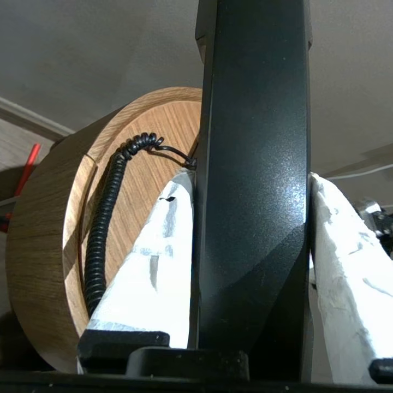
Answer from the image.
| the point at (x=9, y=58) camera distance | 61.6 cm |
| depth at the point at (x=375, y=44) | 46.7 cm |
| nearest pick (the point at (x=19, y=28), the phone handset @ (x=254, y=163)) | the phone handset @ (x=254, y=163) |
